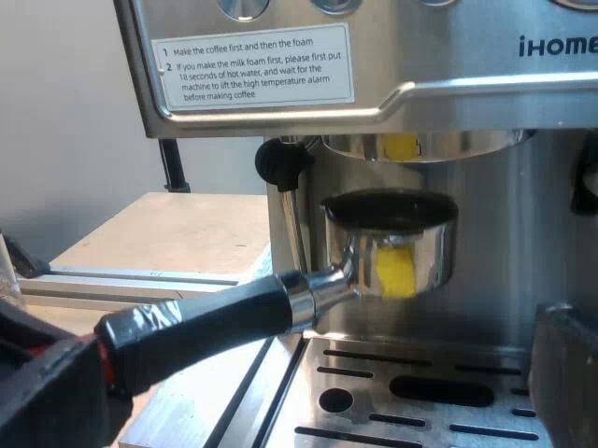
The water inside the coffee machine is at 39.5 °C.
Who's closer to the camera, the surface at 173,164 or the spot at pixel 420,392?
Comparing the surface at 173,164 and the spot at pixel 420,392, the smaller distance from the camera belongs to the spot at pixel 420,392.
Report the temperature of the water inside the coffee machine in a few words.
39.5 °C
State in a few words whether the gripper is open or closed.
Open, with its fingers apart.
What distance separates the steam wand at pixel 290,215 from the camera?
From the lens, the steam wand at pixel 290,215 is about 334 mm away.
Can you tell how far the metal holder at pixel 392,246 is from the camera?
The metal holder at pixel 392,246 sits 244 mm from the camera.
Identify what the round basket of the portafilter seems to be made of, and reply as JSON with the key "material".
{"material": "metal"}
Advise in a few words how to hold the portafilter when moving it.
Grip it firmly by the handle.
